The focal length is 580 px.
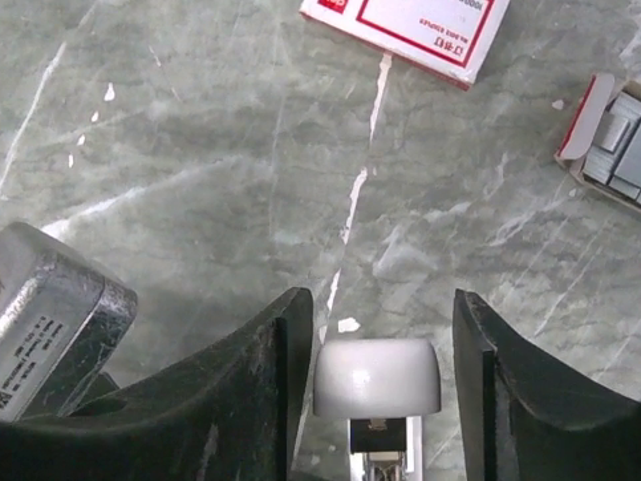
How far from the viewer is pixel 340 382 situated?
0.421ft

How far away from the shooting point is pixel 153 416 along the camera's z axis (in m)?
0.078

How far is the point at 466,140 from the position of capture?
0.726 feet

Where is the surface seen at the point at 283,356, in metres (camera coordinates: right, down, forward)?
(-0.007, 0.024, 0.123)

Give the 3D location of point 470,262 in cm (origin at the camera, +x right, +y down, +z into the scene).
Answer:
(6.1, 0.9, 22.8)

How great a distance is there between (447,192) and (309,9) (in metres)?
0.085

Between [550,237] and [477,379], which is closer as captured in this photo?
[477,379]

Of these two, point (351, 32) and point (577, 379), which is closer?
point (577, 379)

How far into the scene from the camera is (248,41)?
225 mm

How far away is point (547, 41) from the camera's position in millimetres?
213

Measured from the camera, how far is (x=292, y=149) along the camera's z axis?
0.229 metres

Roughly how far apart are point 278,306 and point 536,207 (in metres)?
0.129

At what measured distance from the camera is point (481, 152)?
0.221m

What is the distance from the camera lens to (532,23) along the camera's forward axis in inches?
8.35

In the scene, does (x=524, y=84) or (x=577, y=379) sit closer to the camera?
(x=577, y=379)

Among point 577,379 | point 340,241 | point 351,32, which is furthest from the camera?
point 340,241

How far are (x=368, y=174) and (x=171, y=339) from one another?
10.4cm

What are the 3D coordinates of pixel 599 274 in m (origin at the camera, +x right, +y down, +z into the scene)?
(0.114, 0.014, 0.223)

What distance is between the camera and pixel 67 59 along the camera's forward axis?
23.3cm

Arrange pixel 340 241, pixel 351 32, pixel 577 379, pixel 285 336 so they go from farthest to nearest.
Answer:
1. pixel 340 241
2. pixel 351 32
3. pixel 285 336
4. pixel 577 379

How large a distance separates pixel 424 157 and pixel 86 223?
13.5cm

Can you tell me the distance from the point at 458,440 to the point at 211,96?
17.2 cm

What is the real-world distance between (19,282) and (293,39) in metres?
0.139
